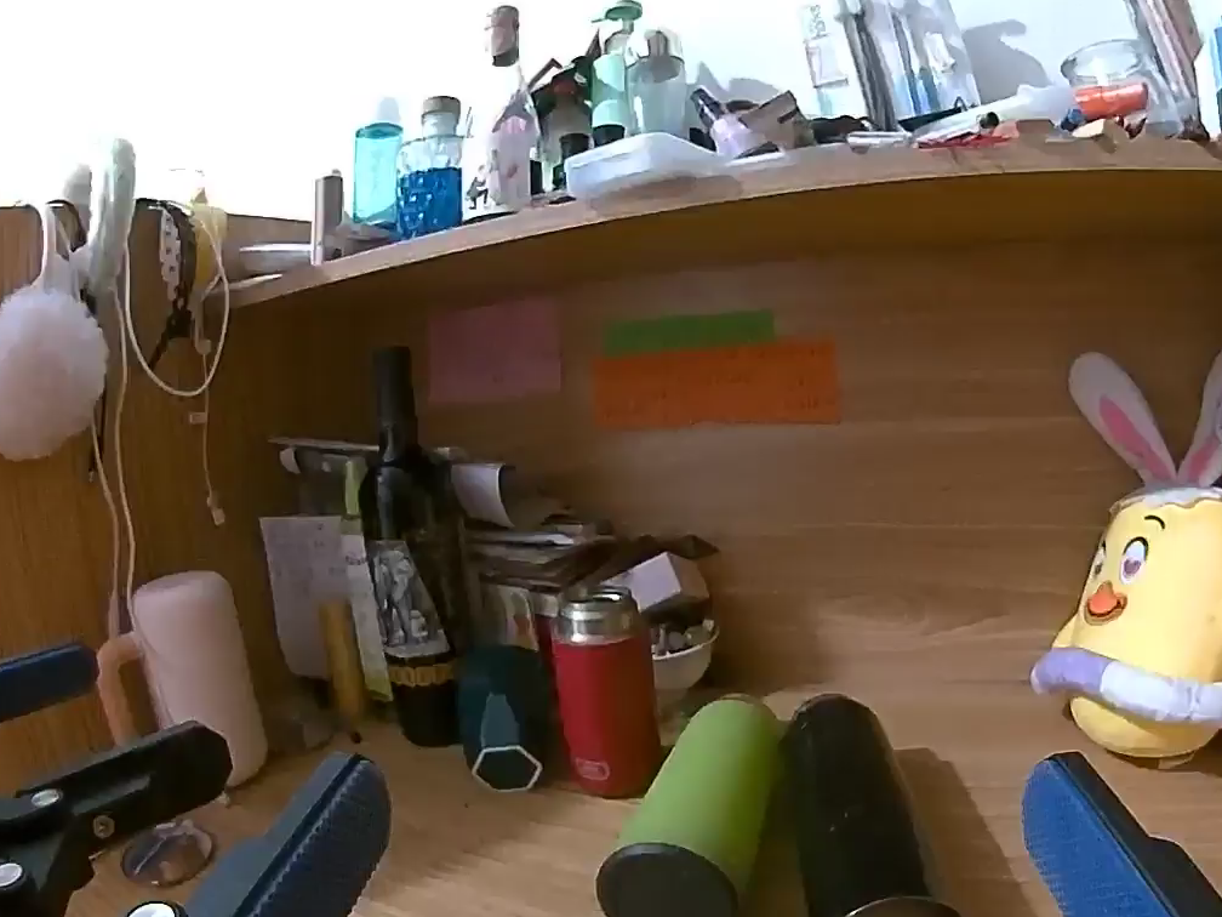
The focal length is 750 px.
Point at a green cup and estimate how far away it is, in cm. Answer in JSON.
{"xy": [696, 826], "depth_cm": 32.1}
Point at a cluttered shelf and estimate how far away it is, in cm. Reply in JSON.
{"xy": [841, 183], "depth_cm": 32.2}
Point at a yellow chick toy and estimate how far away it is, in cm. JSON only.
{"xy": [1169, 632], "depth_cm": 37.3}
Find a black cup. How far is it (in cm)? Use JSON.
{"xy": [866, 850], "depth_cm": 29.5}
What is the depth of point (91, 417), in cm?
37.9
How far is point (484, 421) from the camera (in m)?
0.677
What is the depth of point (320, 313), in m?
0.606
